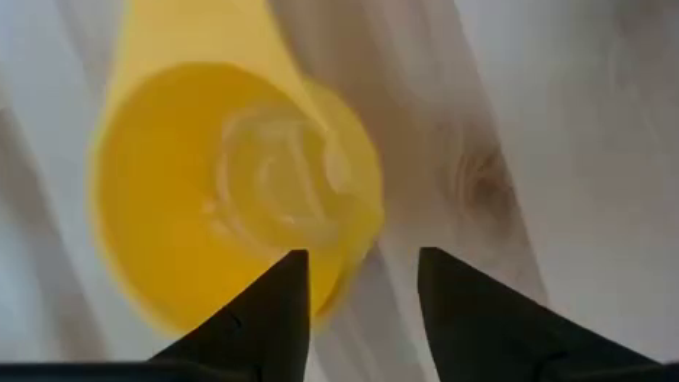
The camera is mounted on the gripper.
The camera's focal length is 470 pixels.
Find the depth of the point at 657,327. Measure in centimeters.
It's about 13.2 centimeters away.
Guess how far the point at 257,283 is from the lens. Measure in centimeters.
About 8.5 centimeters.
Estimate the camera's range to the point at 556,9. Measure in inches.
About 4.8 inches from the camera.
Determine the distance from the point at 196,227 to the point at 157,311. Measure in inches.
Close to 1.2 inches.
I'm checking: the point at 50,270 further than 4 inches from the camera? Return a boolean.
true
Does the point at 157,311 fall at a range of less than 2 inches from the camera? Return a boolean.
false
